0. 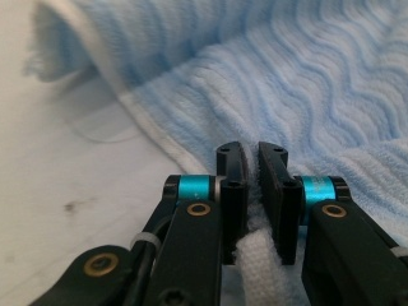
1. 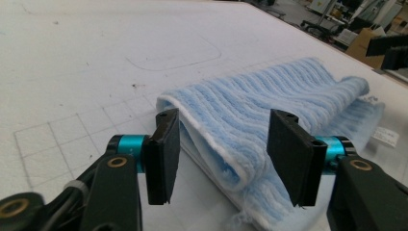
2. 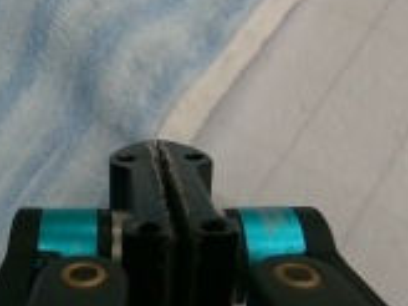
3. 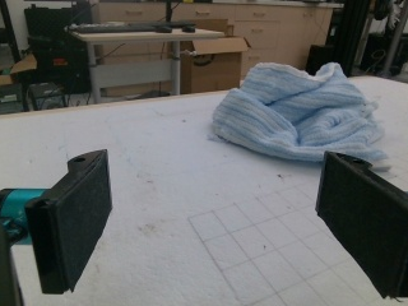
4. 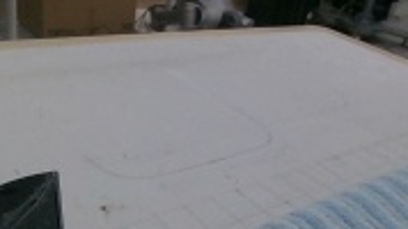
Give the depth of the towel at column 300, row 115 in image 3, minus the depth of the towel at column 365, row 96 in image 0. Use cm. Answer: 16.5 cm
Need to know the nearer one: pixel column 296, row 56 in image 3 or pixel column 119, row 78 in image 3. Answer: pixel column 119, row 78 in image 3
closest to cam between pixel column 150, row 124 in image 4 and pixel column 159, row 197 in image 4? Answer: pixel column 159, row 197 in image 4
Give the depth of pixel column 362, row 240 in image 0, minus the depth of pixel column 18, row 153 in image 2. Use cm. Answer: -6.2 cm
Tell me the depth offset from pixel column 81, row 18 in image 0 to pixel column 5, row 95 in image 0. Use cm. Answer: ~5.9 cm
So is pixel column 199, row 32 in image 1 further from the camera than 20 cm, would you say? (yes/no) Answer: yes
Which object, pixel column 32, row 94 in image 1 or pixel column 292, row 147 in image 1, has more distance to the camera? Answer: pixel column 32, row 94 in image 1
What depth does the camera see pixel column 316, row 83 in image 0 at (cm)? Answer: ~14.7 cm
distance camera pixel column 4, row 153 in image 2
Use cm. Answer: ~11.9 cm
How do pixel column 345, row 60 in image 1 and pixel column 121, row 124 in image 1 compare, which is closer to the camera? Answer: pixel column 121, row 124 in image 1
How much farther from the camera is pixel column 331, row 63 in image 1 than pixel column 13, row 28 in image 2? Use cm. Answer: 28.3 cm
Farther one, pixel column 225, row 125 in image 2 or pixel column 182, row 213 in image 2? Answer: pixel column 225, row 125 in image 2
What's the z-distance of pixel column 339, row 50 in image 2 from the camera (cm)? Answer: ~14.5 cm
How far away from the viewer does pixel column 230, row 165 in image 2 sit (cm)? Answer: ~12.4 cm
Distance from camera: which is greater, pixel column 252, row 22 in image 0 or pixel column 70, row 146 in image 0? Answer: pixel column 252, row 22 in image 0
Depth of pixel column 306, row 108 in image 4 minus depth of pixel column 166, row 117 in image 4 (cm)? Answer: ~7.5 cm
